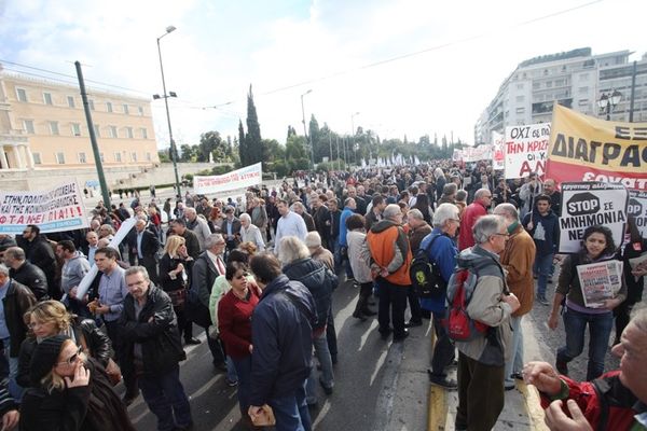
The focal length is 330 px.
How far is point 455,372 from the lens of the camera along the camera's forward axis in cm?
395

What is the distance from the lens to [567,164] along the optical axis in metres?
4.44

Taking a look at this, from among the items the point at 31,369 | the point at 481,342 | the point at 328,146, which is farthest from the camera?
the point at 328,146

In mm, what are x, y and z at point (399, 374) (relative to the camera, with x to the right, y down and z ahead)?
(911, 1907, 4004)

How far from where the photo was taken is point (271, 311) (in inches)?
93.5

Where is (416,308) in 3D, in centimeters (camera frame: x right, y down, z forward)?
(146, 146, 523)

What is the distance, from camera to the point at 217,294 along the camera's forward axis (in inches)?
141

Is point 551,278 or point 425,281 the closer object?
point 425,281

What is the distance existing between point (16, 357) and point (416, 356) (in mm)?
4572

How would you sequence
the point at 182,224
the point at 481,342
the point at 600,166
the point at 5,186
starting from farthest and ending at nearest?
the point at 5,186 → the point at 182,224 → the point at 600,166 → the point at 481,342

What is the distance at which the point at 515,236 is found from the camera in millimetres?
3367

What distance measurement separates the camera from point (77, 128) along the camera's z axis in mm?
57875

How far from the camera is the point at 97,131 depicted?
197ft

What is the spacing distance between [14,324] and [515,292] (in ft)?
17.1

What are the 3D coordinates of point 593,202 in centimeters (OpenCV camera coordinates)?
(293, -15, 362)

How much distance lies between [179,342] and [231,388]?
123 centimetres

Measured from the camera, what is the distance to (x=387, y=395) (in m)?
3.67

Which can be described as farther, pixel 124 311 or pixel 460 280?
pixel 124 311

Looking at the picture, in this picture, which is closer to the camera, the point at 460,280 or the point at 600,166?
the point at 460,280

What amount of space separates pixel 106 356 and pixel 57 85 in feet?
232

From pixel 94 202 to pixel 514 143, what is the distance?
40.3 meters

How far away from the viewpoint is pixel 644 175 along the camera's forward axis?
4.04 meters

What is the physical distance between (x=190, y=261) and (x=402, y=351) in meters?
3.42
